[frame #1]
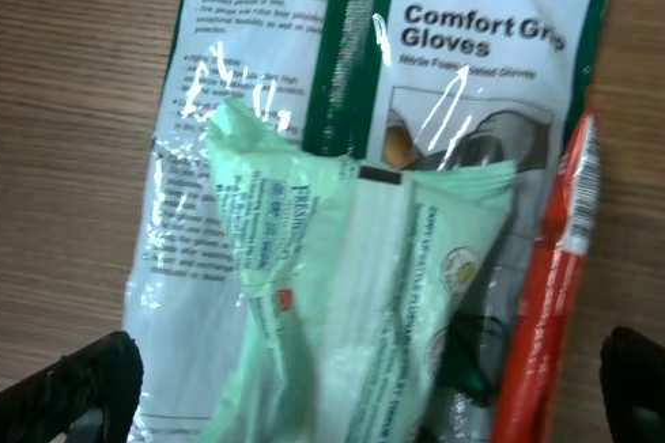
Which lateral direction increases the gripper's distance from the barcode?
left
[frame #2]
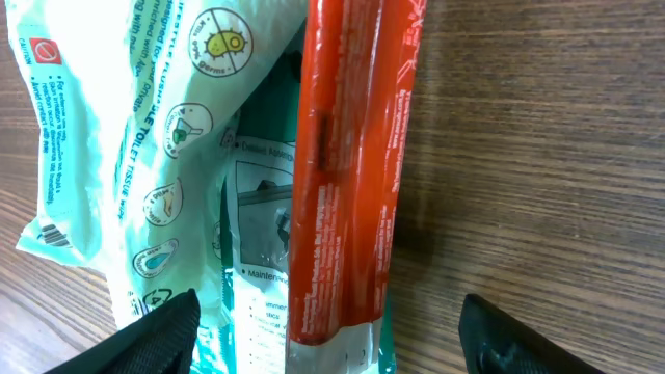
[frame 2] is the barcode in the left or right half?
left
